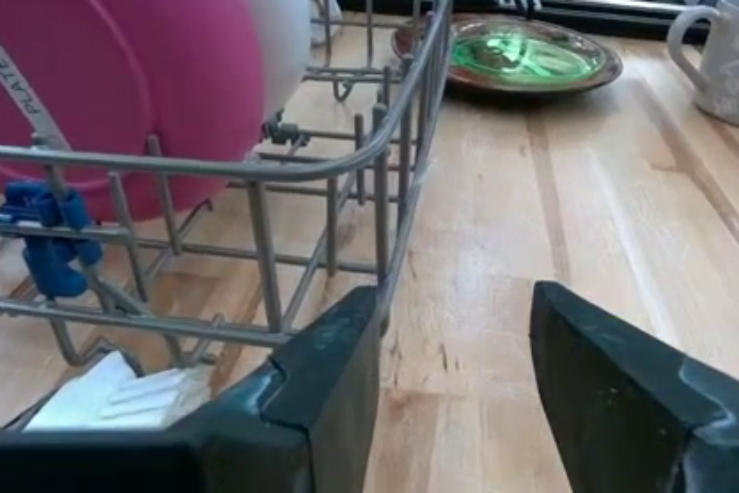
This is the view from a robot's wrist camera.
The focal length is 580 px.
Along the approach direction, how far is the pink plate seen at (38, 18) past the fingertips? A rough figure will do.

Estimated 4 inches.

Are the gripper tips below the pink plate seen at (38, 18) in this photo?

Yes.

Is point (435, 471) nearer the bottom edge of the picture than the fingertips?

Yes.

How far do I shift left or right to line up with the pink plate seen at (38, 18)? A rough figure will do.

Around 5 inches left.

